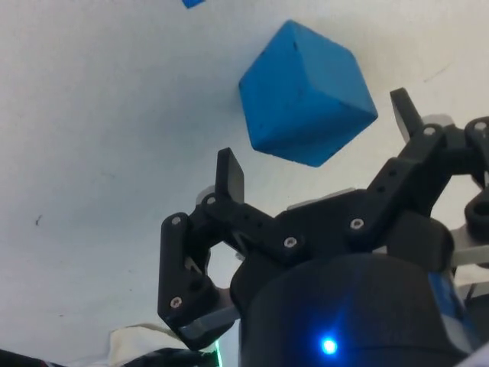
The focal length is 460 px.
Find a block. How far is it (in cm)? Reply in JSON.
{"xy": [306, 95], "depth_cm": 21.5}
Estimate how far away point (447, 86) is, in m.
0.302
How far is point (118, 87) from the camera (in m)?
0.258
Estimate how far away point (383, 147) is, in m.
0.347
